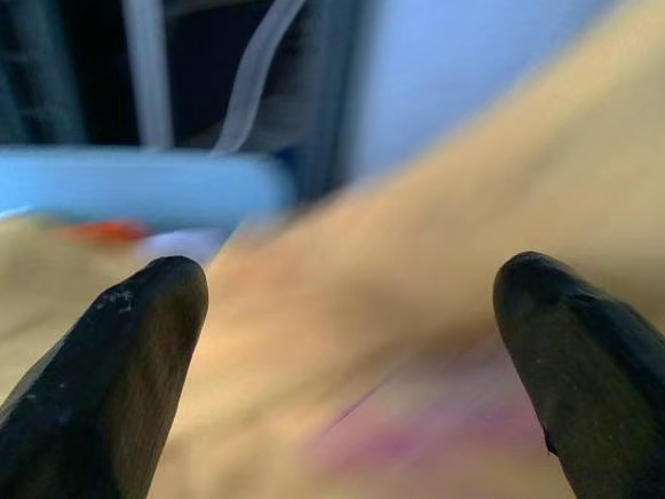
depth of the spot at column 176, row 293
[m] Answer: Around 0.086m.
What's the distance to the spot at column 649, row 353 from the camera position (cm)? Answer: Around 6.4cm.
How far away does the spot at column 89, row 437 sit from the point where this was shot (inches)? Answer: Around 2.2in.
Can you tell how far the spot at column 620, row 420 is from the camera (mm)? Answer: Around 64mm.
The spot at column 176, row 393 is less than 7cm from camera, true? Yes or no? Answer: No.
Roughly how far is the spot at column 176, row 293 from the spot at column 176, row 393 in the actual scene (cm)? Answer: Around 2.1cm.
